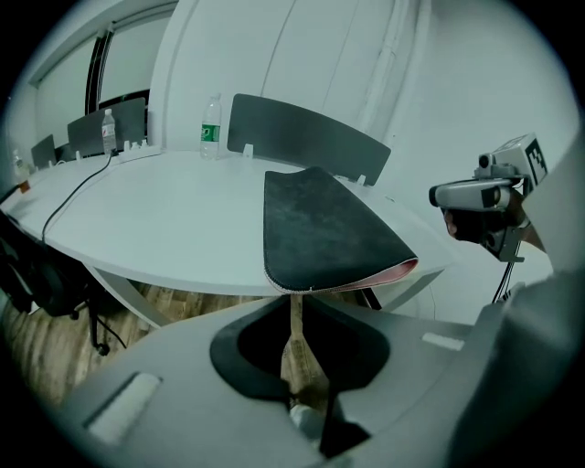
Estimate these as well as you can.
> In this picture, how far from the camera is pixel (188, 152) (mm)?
Pixel (188, 152) sits about 449 millimetres away.
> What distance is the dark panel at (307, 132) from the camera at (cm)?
Estimated at 51.4 centimetres.
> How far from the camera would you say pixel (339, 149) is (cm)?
Roughly 57.7 centimetres from the viewpoint.
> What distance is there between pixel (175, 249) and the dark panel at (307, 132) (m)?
About 0.619 metres, straight-line.
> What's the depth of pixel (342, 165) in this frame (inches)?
Estimated at 25.0 inches.
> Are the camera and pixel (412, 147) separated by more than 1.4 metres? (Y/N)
N.
